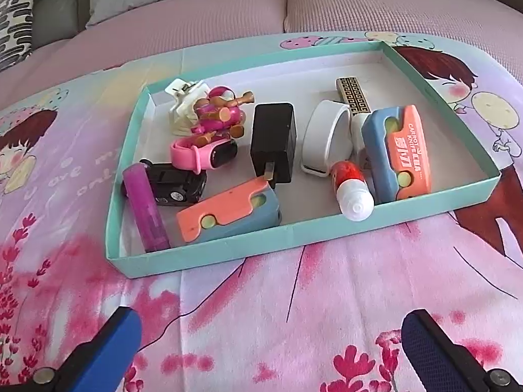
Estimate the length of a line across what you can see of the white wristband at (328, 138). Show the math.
Actual span: about 5.7 cm
Opposite edges: (320, 176), (337, 102)
Span in the image = sqrt((337 - 320)^2 + (176 - 102)^2) = 76 px
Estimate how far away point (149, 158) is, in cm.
28.4
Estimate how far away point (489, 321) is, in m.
0.15
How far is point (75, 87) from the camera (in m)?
0.44
